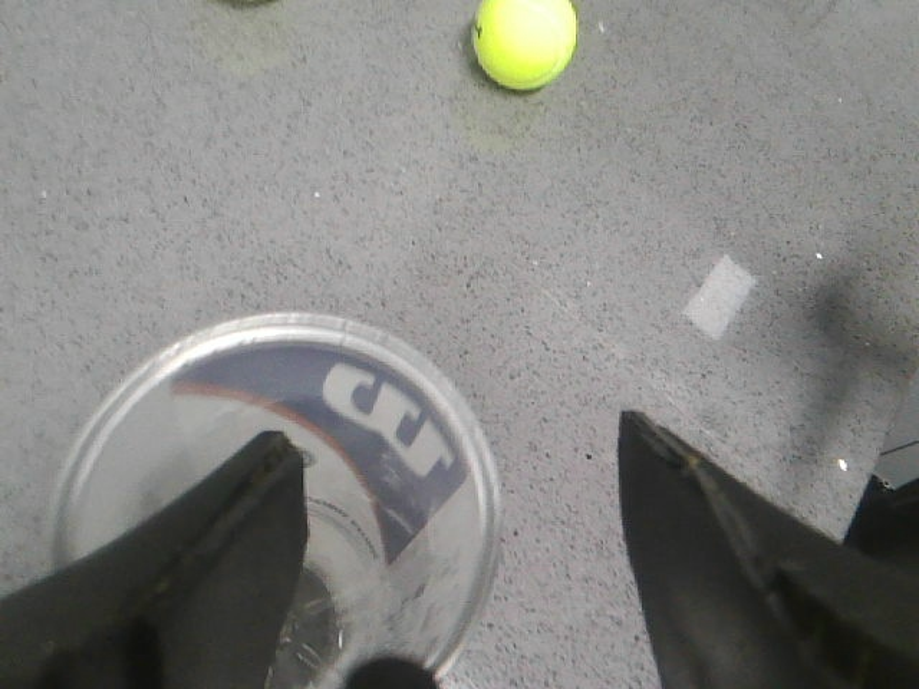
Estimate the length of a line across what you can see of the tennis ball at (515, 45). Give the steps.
Physical size: about 6.2 cm
Edge pixels: (474, 45), (575, 45)
Size in the image = 575 - 474 = 101 px
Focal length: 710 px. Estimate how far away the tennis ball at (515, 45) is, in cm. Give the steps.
Depth = focal length * physical size / size in the image = 710 * 6.2 / 101 = 43.6 cm
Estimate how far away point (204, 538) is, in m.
0.081
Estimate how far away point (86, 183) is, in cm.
35.5
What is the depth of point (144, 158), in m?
0.371
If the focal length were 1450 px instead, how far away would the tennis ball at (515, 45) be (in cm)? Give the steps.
Depth = focal length * physical size / size in the image = 1450 * 6.2 / 101 = 89.0 cm
